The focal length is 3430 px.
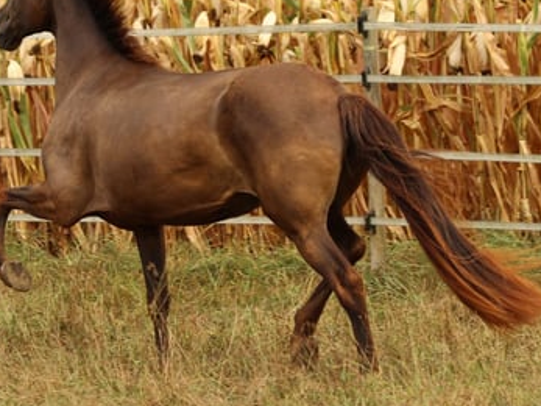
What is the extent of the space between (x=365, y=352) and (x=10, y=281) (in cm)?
159

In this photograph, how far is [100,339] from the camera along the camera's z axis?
14649mm

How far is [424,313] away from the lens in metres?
15.3

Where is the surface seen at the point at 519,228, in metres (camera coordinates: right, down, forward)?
(1.23, 0.13, 16.95)

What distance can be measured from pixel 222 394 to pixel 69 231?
5472 millimetres

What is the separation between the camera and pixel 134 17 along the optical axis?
18861 millimetres

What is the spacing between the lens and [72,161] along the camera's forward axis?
14147mm

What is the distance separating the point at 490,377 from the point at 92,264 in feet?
14.9

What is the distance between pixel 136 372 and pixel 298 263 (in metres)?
3.67

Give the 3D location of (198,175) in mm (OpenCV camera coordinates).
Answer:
(-281, -107, 13420)

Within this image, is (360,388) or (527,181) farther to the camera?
(527,181)

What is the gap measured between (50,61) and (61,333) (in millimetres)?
4516

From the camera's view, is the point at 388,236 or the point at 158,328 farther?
the point at 388,236

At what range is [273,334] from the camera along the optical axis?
14684mm

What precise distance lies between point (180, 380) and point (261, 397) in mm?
474

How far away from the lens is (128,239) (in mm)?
18353

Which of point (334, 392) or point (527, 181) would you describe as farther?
point (527, 181)

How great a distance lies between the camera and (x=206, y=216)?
13674mm

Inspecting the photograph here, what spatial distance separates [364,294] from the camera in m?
13.2

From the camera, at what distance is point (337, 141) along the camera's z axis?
42.8 ft

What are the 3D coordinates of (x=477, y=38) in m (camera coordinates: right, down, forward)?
(1.09, -0.86, 17.97)
